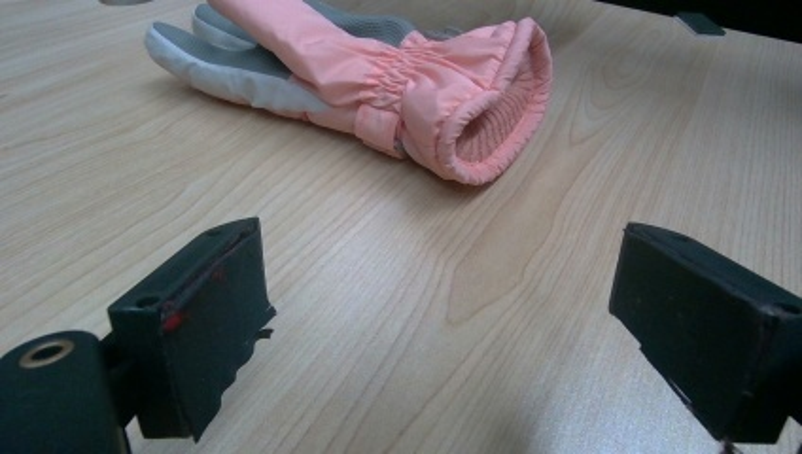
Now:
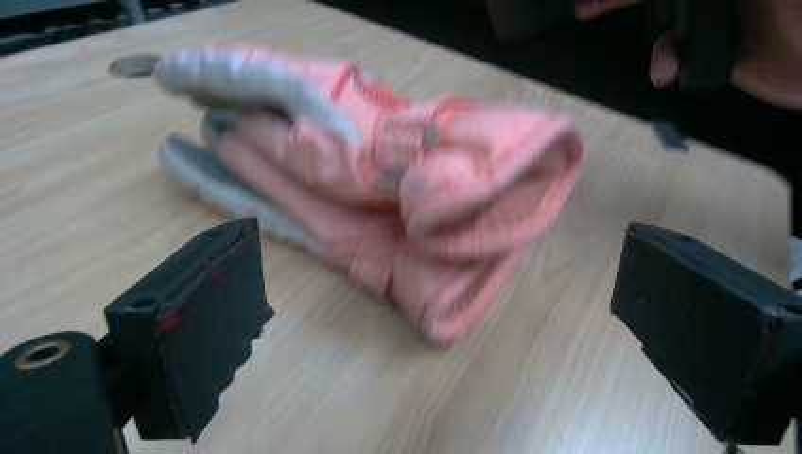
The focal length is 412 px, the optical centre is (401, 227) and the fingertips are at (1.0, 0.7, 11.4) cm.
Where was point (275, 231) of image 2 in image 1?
[276, 105]
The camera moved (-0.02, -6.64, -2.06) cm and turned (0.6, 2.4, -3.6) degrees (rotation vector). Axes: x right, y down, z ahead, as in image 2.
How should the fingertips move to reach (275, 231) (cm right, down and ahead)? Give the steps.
In image 1: (276, 105)
Lens distortion: small
Corrected for the turn = (276, 105) rotated by (-0.6, -2.4, 3.6) degrees = (265, 100)
Shift in y = 100 − 231 = -131 px
Pixels from centre = 100 − 227 = -127 px
Depth = (focal length × move down − pixels from centre × move ahead) / shift = (412 × (-6.64) − (-127) × (-2.06)) / (-131) = (-2735.68 − 261.62) / (-131) = -2997.3 / (-131) = 22.9 cm
Right of the camera = (x − centre x) × depth / focal length = (275 − 401) × 22.9 / 412 = -7.0 cm
Down from the camera = (y − centre y) × depth / focal length = (231 − 227) × 22.9 / 412 = 0.2 cm
Offset = (right, down, depth) − fingertips = (-7.0, 0.2, 22.9) − (1.0, 0.7, 11.4) = (-8.0, -0.5, 11.5) cm
Would closing now pinch that exact spot? no
